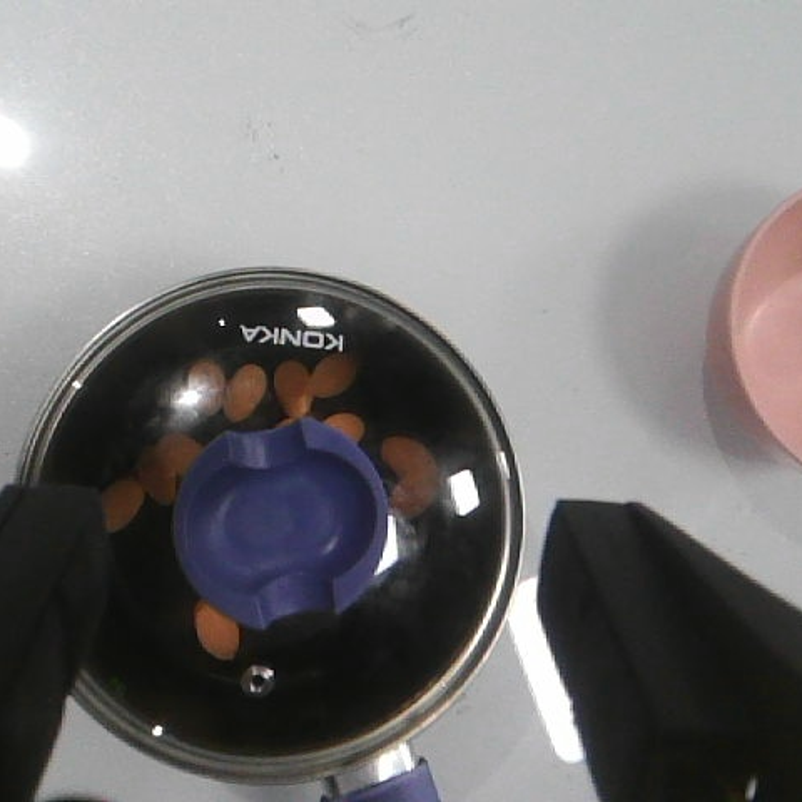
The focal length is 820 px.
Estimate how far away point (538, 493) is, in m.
0.366
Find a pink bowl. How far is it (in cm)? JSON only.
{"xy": [789, 291], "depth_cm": 37.1}
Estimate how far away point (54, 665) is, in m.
0.087
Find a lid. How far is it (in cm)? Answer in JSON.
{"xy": [294, 451], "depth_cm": 22.9}
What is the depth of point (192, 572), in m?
0.221
